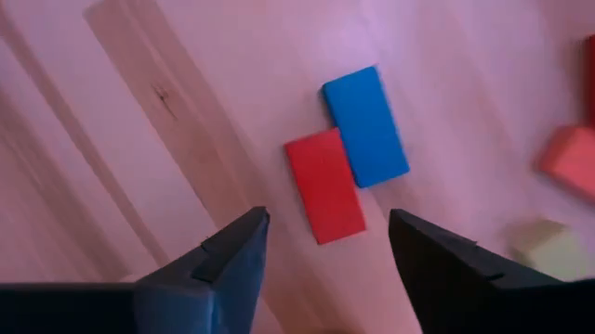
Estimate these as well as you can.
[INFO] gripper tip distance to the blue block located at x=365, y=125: 7cm
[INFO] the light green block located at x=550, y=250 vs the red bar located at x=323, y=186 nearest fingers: the red bar
